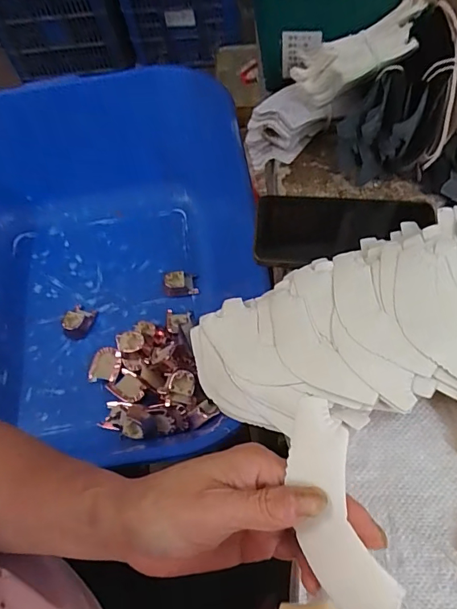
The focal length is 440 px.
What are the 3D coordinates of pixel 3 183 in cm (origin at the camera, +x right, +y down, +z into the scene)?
(-34.9, -17.7, 78.7)

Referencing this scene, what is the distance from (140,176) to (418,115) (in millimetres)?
500

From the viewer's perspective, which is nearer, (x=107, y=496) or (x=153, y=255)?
(x=107, y=496)

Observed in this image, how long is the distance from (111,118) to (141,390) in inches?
16.71

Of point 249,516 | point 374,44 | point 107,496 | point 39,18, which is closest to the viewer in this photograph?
point 249,516

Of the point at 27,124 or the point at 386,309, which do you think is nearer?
the point at 386,309

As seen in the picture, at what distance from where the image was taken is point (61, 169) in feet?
2.61

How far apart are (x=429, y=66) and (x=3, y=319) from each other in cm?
66.7

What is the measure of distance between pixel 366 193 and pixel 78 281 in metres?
0.49

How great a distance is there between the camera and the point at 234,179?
0.73 m

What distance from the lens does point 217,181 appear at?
756 mm

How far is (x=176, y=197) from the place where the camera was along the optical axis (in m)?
0.80

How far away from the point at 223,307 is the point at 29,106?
54.7 cm

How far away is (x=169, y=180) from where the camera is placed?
79.0 cm

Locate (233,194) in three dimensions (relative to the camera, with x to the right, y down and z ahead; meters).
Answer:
(0.013, -0.165, 0.744)

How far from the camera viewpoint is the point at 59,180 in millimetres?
801

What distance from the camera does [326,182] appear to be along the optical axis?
0.45m

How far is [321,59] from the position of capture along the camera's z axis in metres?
0.45

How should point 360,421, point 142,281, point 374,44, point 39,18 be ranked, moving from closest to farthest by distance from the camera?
point 360,421, point 374,44, point 142,281, point 39,18

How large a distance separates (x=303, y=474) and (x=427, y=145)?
35.4 centimetres

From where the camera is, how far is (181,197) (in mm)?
797

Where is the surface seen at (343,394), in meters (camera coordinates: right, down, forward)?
(0.081, 0.065, 0.295)

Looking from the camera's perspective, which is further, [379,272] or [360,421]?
[379,272]
